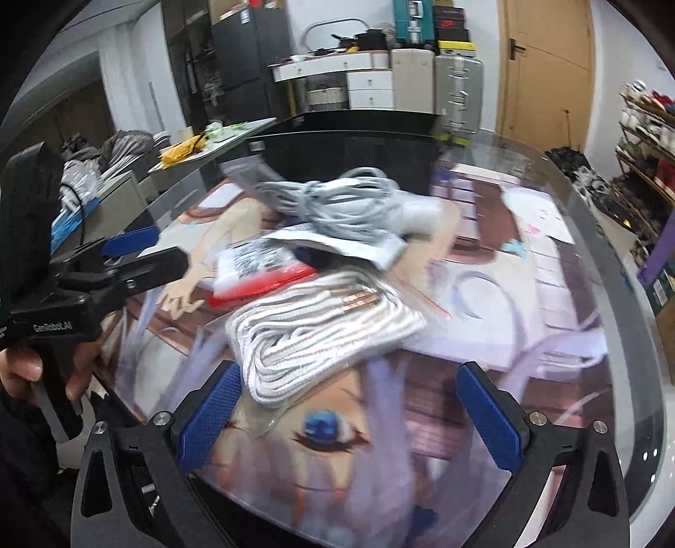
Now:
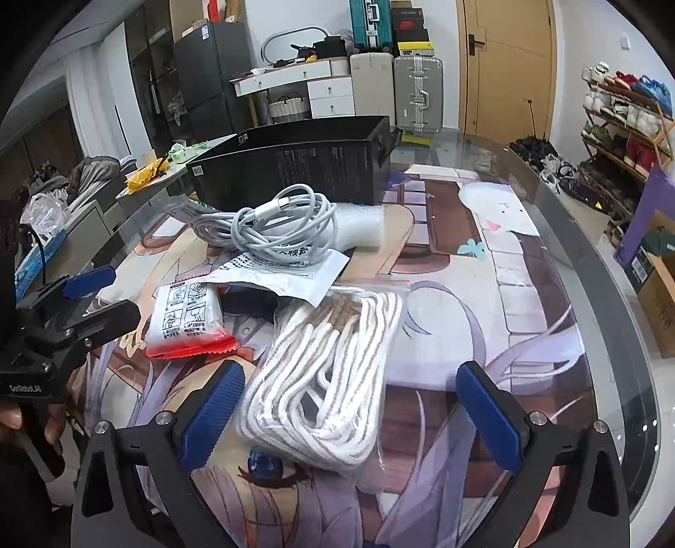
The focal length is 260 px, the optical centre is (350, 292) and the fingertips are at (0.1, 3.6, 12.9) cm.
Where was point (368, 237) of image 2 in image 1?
[426, 225]
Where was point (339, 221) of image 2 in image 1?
[399, 208]
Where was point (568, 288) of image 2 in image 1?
[596, 295]
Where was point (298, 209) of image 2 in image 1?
[365, 190]
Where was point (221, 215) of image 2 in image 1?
[287, 185]
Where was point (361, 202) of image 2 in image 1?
[419, 193]
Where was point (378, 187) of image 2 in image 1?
[431, 181]
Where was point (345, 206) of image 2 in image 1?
[404, 194]
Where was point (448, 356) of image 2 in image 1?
[495, 340]
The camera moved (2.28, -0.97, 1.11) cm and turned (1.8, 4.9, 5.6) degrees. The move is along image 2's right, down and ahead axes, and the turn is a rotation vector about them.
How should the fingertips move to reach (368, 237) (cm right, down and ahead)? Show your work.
In image 1: (426, 225)
Lens distortion: too large to triangulate
Depth by eye: about 17.5 cm
Right of the camera = (x - centre x) * depth / focal length = (368 - 350) * 17.5 / 260 = 1.2 cm
Down from the camera = (y - centre y) * depth / focal length = (237 - 292) * 17.5 / 260 = -3.7 cm
From the fingertips = (right, down, depth) - fingertips = (1.2, -3.7, 17.5) - (0.1, 3.6, 12.9) = (1.1, -7.3, 4.6) cm
If I closed now, would that point be between the fingertips? no
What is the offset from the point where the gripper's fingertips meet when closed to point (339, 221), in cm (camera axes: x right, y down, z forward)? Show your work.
In image 1: (399, 208)
Lens distortion: too large to triangulate
Depth by eye: about 17.3 cm
Right of the camera = (x - centre x) * depth / focal length = (339 - 350) * 17.3 / 260 = -0.7 cm
Down from the camera = (y - centre y) * depth / focal length = (221 - 292) * 17.3 / 260 = -4.7 cm
From the fingertips = (right, down, depth) - fingertips = (-0.7, -4.7, 17.3) - (0.1, 3.6, 12.9) = (-0.8, -8.3, 4.4) cm
If I closed now, would that point be between the fingertips? no
